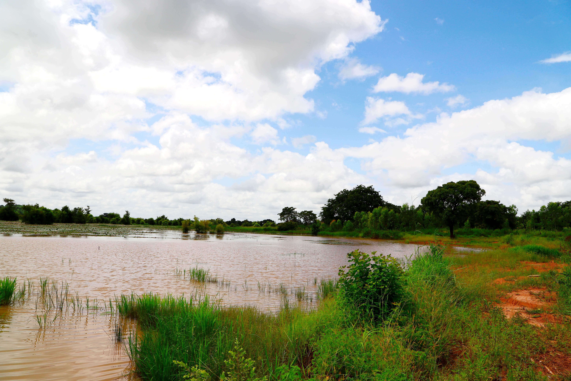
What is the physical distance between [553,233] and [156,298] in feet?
113

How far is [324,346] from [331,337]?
8.2 inches

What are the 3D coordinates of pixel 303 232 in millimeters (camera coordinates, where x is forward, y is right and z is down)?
(74625, 4565, 10637)

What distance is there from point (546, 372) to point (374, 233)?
1881 inches

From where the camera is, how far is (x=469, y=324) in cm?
470

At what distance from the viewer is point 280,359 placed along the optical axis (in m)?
4.03

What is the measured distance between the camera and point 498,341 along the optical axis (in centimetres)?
403

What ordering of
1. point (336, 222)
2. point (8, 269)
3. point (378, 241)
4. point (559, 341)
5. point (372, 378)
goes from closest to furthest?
point (372, 378) < point (559, 341) < point (8, 269) < point (378, 241) < point (336, 222)

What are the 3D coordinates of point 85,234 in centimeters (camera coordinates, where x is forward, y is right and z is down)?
(3584, -2449, 539)

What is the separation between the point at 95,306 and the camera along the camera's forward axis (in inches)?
286

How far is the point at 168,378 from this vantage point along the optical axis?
3.75 meters

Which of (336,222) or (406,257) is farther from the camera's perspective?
(336,222)

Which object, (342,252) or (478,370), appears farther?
(342,252)

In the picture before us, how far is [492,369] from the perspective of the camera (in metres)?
3.51

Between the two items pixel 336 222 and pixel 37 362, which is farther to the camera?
pixel 336 222

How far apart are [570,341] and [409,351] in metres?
2.41

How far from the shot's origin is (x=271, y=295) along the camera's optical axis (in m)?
9.27

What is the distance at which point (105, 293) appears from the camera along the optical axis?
8812 millimetres

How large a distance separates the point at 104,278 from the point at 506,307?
40.7 feet

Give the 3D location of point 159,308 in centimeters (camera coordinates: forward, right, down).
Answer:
(623, -268, 250)

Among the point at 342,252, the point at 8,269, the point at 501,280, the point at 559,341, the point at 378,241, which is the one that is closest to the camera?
the point at 559,341

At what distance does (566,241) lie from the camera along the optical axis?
15.4 meters

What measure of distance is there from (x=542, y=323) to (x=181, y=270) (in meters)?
12.2
